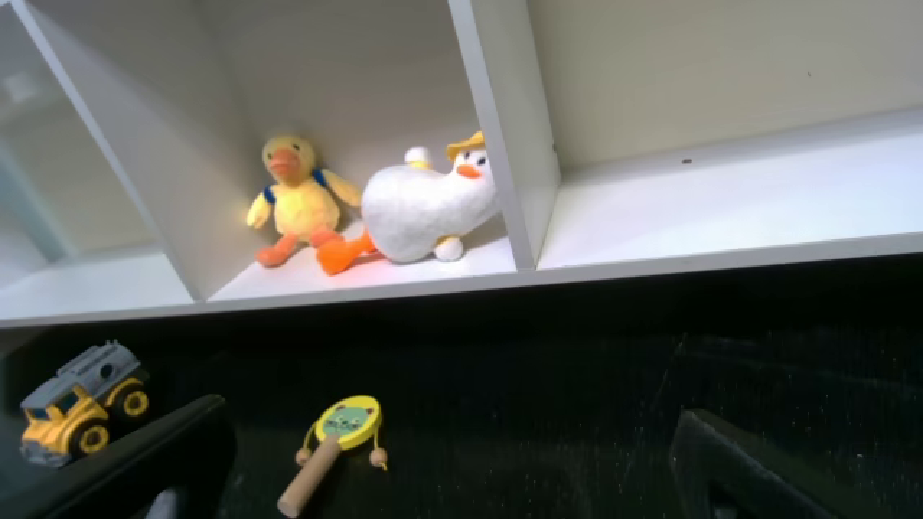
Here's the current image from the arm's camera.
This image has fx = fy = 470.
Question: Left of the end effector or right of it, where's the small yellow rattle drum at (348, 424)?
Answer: With the gripper as reference, the small yellow rattle drum at (348, 424) sits to the left.

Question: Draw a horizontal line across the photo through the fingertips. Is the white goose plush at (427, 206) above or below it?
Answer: In the photo, the white goose plush at (427, 206) is above the fingertips.

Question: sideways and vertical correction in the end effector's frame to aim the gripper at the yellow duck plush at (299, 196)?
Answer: To center the yellow duck plush at (299, 196) on the tool axis, the gripper moves 16.6 cm to the left and 9.0 cm down.

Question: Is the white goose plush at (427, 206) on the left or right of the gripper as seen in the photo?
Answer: Relative to the end effector, the white goose plush at (427, 206) falls on the left.

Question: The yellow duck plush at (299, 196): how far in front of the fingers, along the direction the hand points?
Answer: In the gripper's forward direction, the gap from the tips to the yellow duck plush at (299, 196) measures 36.8 cm.

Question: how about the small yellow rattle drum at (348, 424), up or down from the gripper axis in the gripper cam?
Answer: As shown by the wrist cam, the gripper reaches the small yellow rattle drum at (348, 424) in aim by moving down.

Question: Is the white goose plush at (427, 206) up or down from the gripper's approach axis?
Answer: For pointing at the white goose plush at (427, 206), the required vertical shift in gripper coordinates is down.

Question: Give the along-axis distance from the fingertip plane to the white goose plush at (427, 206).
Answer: Counting only the direction the gripper points, the white goose plush at (427, 206) is ahead of the jaw tips by 25.4 cm.

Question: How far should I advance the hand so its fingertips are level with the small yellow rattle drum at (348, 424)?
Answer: Only counting the approach direction, the small yellow rattle drum at (348, 424) is forward of the fingertip plane by 17.1 cm.

